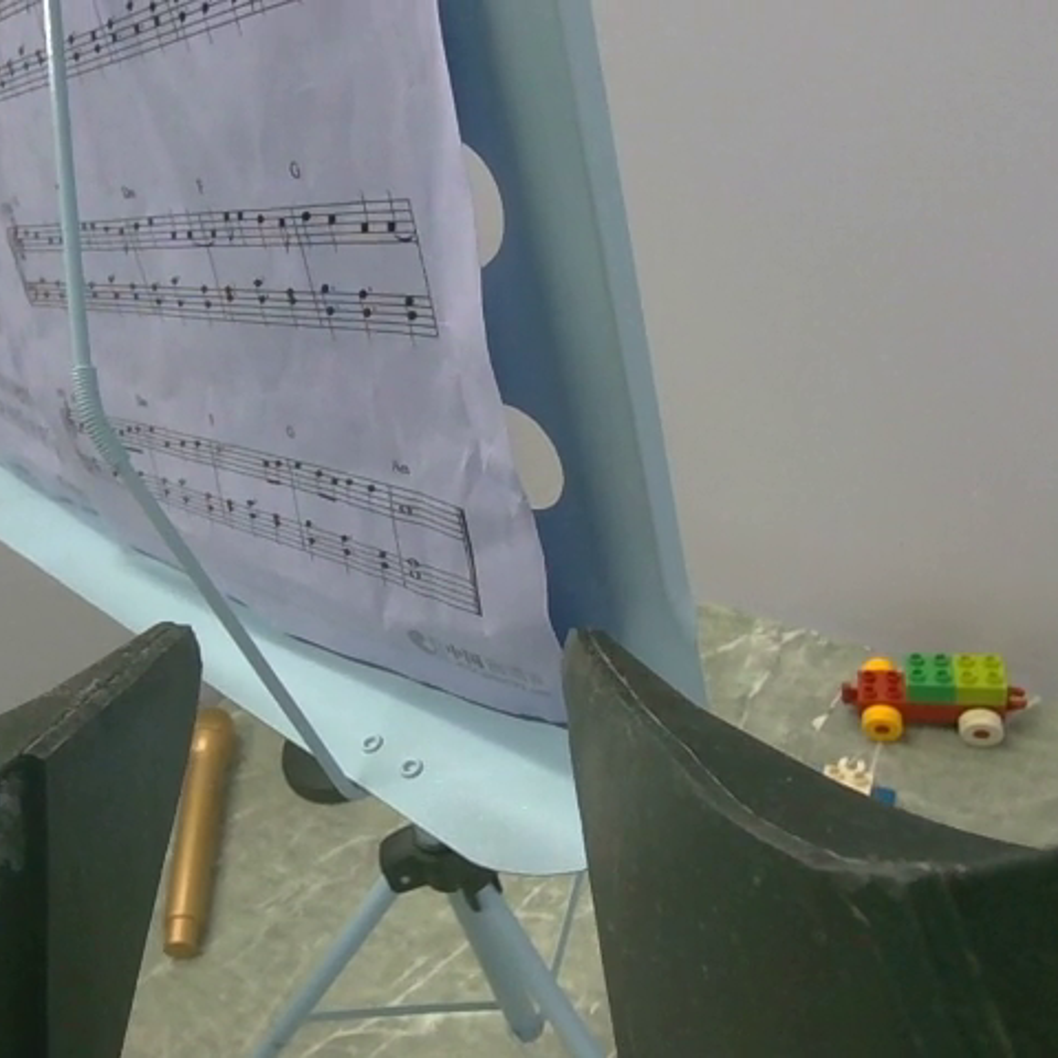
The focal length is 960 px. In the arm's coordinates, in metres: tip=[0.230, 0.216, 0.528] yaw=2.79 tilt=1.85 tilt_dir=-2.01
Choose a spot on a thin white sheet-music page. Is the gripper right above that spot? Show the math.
Thin white sheet-music page: pixel (274, 197)
Spot straight below the gripper: (457, 837)
Offset right in the image ≈ -0.002 m
Offset up in the image ≈ 0.058 m
Image right, in the arm's axes = (cos(yaw), sin(yaw)) = (cos(2.79), sin(2.79)) = (-0.939, 0.344)
Image up, in the arm's axes = (-sin(yaw), cos(yaw)) = (-0.344, -0.939)
Move = offset right × image right + offset up × image up = -0.002 × (-0.939, 0.344) + 0.058 × (-0.344, -0.939) = (-0.018, -0.055) m
New position = tip + move = (0.230, 0.216) + (-0.018, -0.055) = (0.212, 0.161) m
Length of the move = √((-0.018)² + (-0.055)²) = 0.058 m
Lined up (within 0.02 m)? 0.058 ≥ 0.02, so no
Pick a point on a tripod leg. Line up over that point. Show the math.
Tripod leg: pixel (344, 946)
Spot straight below the gripper: (457, 837)
Offset right in the image ≈ -0.135 m
Offset up in the image ≈ 0.179 m (measured in the arm's xy plane; from this camera angle, the point appears below the landing spot)
Image right, in the arm's axes = (cos(yaw), sin(yaw)) = (cos(2.79), sin(2.79)) = (-0.939, 0.344)
Image up, in the arm's axes = (-sin(yaw), cos(yaw)) = (-0.344, -0.939)
Move = offset right × image right + offset up × image up = -0.135 × (-0.939, 0.344) + 0.179 × (-0.344, -0.939) = (0.065, -0.215) m
New position = tip + move = (0.230, 0.216) + (0.065, -0.215) = (0.295, 0.001) m
Length of the move = √(0.065² + (-0.215)²) = 0.225 m
Already lined up (within 0.02 m)? 0.225 ≥ 0.02, so no
